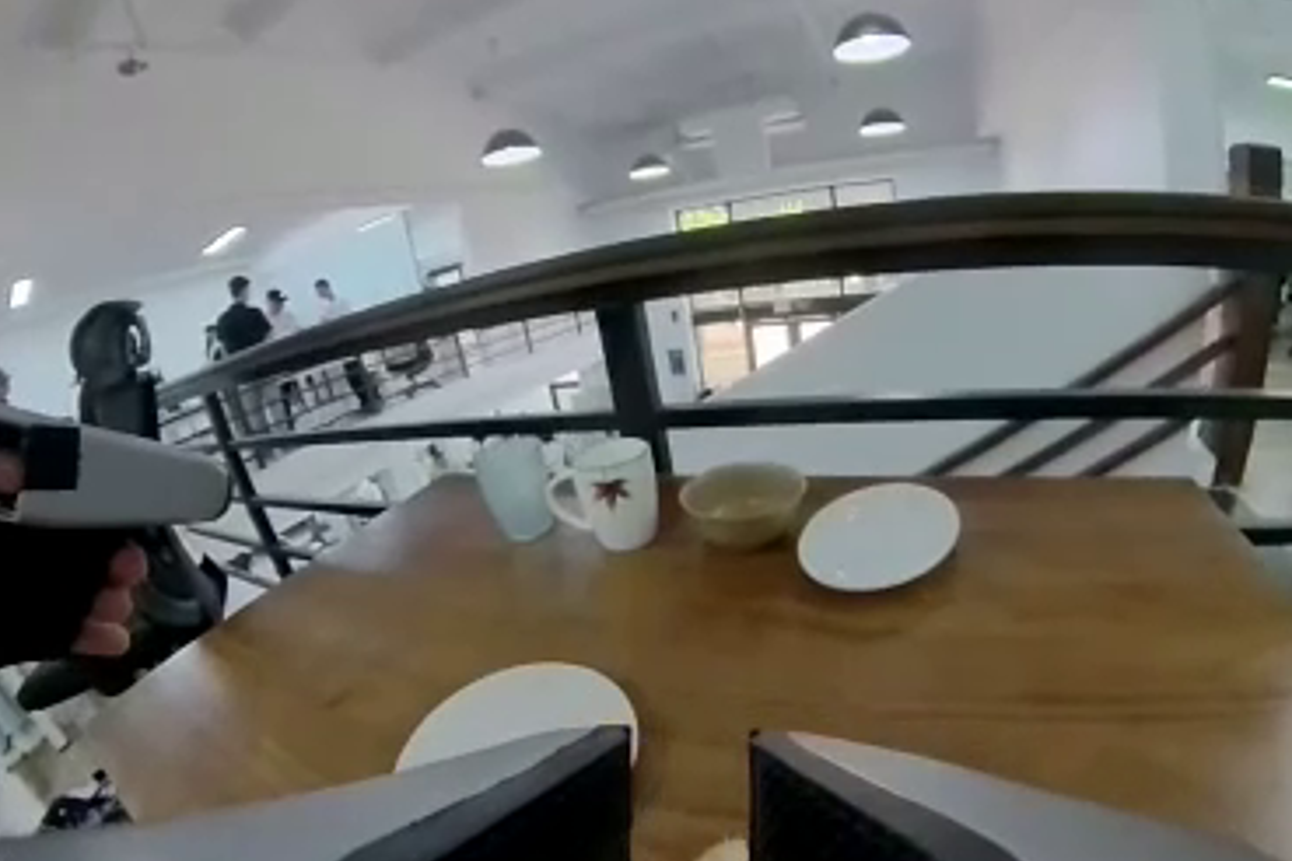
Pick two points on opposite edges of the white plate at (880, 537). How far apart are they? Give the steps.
Actual span: about 12.9 cm
Edge pixels: (803, 537), (957, 537)
Apparent span = 957 - 803 = 154 px
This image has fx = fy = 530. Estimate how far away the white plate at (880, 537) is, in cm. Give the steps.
Depth = focal length * actual span / apparent span = 530 * 12.9 / 154 = 44.4 cm
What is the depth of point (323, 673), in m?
0.383
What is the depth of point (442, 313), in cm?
73.9
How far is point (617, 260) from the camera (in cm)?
61.8
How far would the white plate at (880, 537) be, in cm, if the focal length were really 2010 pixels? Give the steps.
Depth = focal length * actual span / apparent span = 2010 * 12.9 / 154 = 168.4 cm
